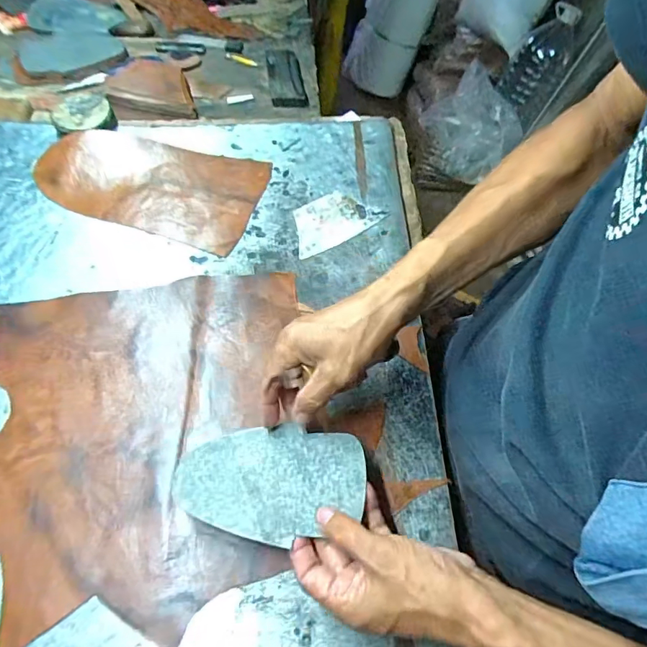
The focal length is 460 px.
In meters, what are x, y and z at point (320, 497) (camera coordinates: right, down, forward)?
(-0.002, 0.134, 0.350)

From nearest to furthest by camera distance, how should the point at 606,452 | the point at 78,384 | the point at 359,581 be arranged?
1. the point at 606,452
2. the point at 359,581
3. the point at 78,384

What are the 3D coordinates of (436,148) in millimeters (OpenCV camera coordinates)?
(431, -666, 1733)

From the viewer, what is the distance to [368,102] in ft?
7.42

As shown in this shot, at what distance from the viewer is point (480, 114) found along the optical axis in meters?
1.71

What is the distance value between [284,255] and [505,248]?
0.25 meters

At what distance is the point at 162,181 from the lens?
0.59 meters

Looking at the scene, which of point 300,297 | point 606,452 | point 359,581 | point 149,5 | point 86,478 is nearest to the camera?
point 606,452

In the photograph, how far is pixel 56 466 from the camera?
0.39 metres

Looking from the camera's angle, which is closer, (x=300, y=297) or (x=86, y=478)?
(x=86, y=478)

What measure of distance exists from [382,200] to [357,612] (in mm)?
447

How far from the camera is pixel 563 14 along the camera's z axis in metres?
1.53

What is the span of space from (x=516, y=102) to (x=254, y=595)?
1846 millimetres

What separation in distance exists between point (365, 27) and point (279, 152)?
179.0cm

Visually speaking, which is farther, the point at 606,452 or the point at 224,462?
the point at 224,462

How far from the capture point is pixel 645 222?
221mm

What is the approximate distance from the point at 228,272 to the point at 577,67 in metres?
1.62

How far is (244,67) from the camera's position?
766 millimetres

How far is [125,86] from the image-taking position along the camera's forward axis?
669 mm

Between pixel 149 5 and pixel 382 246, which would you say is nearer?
pixel 382 246

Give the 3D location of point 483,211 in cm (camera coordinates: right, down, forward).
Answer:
(12.5, -8.7, 35.5)

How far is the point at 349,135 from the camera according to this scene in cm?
63.4

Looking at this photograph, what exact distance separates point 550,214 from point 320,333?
0.674ft
